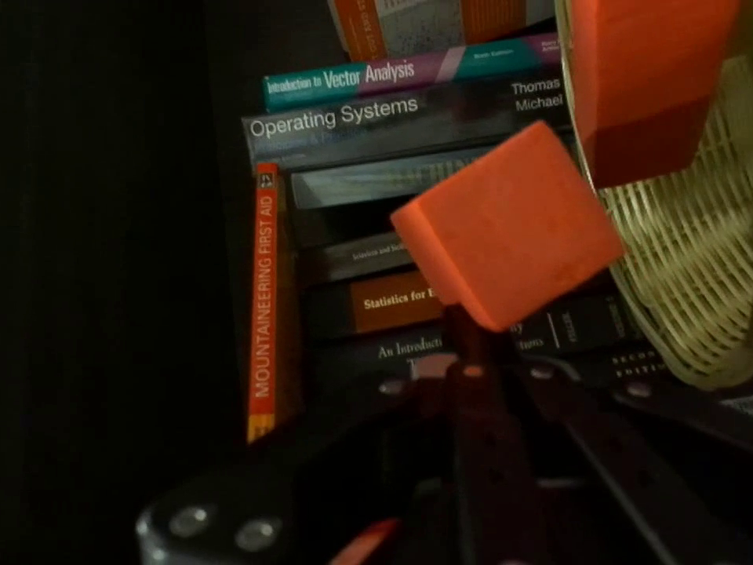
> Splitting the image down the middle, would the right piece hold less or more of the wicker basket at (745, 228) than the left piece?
more
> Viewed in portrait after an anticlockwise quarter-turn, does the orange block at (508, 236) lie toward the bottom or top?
top
